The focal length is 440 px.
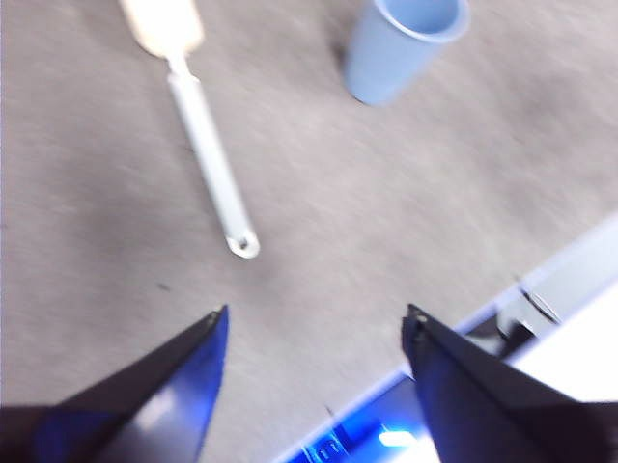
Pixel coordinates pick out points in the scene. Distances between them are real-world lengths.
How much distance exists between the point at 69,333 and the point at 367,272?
231 mm

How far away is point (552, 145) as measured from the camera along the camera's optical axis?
0.489 m

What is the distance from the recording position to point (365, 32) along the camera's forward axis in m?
0.374

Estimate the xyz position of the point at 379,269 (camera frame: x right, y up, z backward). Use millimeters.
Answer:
(56, -33, -383)

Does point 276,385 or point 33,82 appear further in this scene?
point 33,82

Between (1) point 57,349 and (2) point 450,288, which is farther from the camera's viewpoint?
(2) point 450,288

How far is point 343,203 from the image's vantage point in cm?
39.6

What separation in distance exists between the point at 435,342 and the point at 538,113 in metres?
0.491

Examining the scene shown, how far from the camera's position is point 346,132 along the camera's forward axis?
1.392 feet

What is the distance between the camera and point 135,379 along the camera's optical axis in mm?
76

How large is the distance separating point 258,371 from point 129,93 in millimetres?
260

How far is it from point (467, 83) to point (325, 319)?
31.5 centimetres

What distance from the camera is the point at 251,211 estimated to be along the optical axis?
372mm

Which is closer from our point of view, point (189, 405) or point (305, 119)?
point (189, 405)

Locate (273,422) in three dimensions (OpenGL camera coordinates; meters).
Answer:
(-0.031, -0.139, -0.321)

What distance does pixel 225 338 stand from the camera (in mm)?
119

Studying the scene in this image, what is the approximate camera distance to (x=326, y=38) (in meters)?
0.461

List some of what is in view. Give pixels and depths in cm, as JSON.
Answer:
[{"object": "brush", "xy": [205, 135], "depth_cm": 36.2}, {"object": "cup", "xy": [401, 43], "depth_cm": 35.7}]
